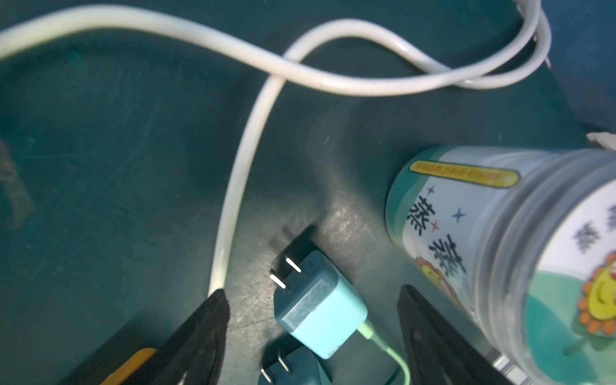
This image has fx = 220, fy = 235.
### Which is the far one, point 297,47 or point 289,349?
point 289,349

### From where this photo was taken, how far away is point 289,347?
~0.158 m

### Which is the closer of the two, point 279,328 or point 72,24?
point 72,24

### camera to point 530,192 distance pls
~0.078 m

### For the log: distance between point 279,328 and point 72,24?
~0.198 m

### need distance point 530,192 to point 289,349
~0.166 m

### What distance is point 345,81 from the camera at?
~0.111 m

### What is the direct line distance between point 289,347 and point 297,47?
~0.186 m

